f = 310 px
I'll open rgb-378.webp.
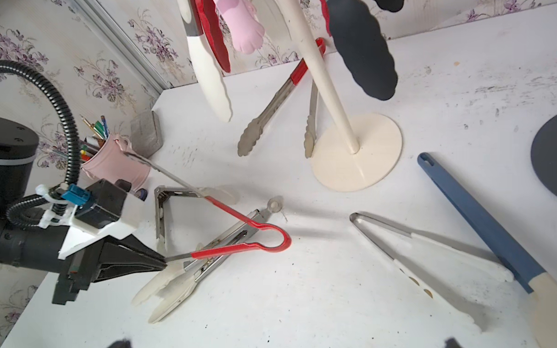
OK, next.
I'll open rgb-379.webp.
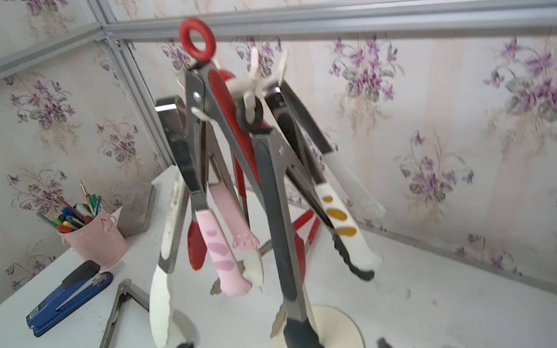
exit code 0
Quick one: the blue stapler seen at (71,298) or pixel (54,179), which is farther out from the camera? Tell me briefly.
It's pixel (54,179).
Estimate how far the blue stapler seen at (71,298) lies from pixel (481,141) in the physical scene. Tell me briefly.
~786 millimeters
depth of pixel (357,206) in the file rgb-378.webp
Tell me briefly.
Around 421 millimeters.
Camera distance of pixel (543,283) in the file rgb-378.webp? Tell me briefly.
Pixel (543,283) in the file rgb-378.webp sits about 255 millimeters away.
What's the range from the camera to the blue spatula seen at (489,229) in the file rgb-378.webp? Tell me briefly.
Its depth is about 305 millimeters.
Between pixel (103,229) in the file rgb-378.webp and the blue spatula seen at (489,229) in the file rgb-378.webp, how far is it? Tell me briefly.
Around 374 millimeters.
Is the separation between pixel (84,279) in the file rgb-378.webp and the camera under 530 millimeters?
Yes
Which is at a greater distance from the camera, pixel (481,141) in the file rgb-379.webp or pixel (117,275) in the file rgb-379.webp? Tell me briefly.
Farther: pixel (117,275) in the file rgb-379.webp
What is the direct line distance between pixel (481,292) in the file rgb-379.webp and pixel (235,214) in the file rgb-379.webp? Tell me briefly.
Estimated: 444 millimeters.
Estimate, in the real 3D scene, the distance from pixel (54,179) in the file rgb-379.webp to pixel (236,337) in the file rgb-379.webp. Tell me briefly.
roughly 602 millimeters
